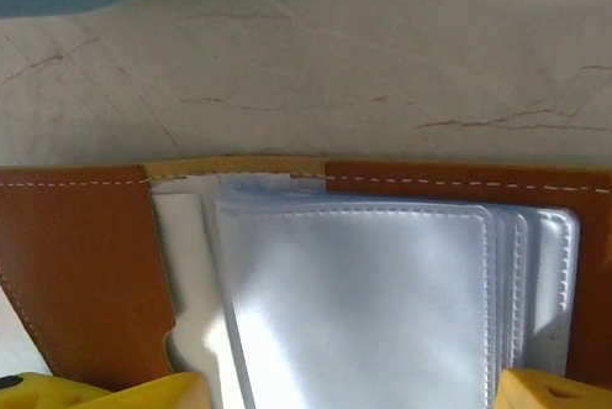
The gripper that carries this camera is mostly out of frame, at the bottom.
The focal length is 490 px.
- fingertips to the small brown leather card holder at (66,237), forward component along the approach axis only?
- around 3.6cm
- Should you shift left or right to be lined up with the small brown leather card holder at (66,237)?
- left
